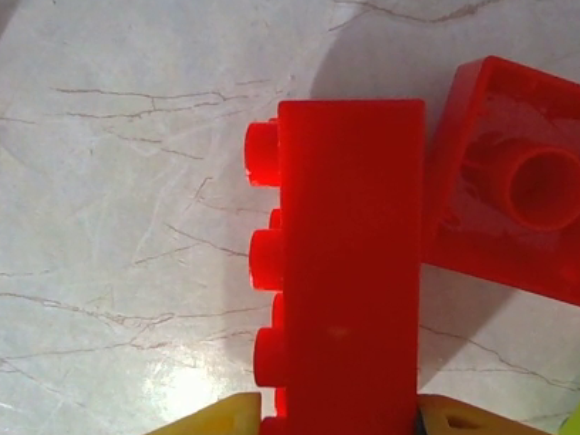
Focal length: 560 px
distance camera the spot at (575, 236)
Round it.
8 centimeters
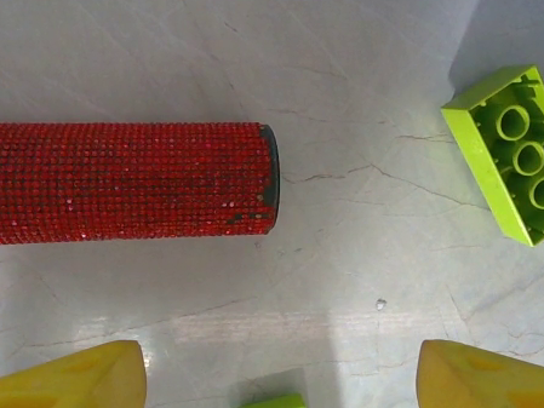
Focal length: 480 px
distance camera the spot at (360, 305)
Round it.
20 centimeters
